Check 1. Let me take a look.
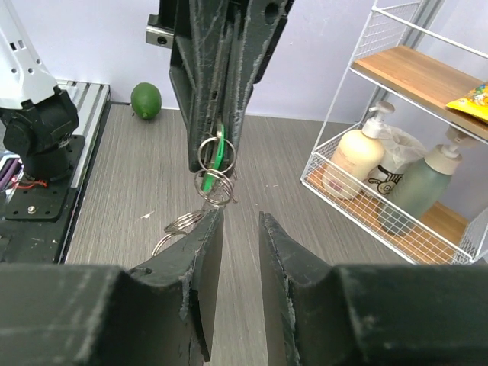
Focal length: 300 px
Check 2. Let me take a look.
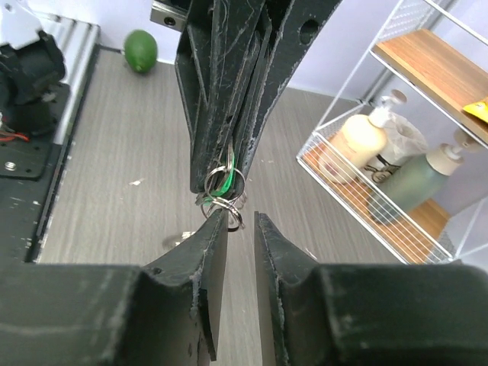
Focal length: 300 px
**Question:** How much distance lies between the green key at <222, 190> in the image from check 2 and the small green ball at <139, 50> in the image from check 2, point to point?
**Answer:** 52.9 cm

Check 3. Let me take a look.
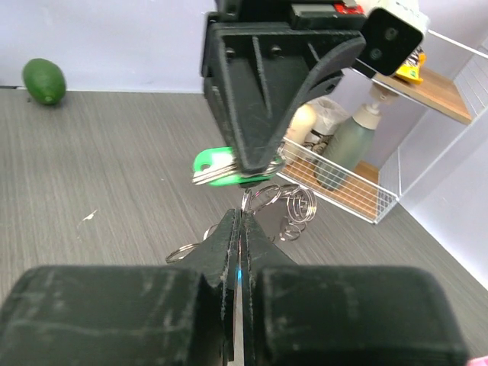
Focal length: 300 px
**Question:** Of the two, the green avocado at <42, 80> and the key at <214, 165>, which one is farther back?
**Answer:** the green avocado

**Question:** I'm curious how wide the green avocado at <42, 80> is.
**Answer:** 6.4 cm

